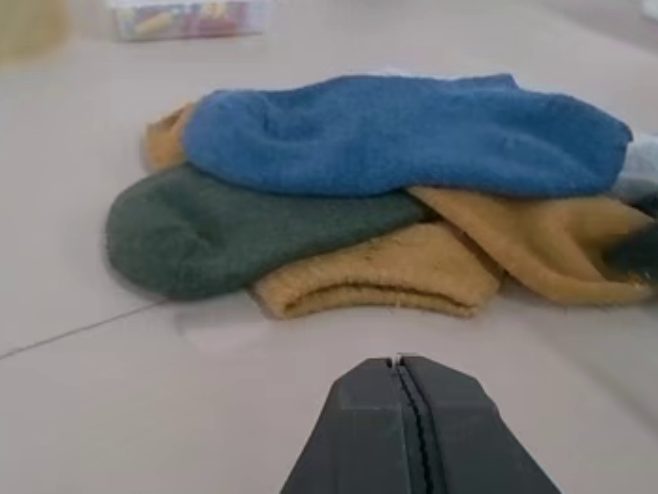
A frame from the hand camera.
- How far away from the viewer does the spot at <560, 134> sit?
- Around 311 millimeters.
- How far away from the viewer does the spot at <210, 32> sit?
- Around 466 millimeters.
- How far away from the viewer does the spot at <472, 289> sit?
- Around 257 millimeters.
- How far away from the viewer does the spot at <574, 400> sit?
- Around 222 millimeters.
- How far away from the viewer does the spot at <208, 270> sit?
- Around 253 millimeters.
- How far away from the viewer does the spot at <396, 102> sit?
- Around 321 millimeters.
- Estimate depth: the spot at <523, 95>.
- Around 329 millimeters.
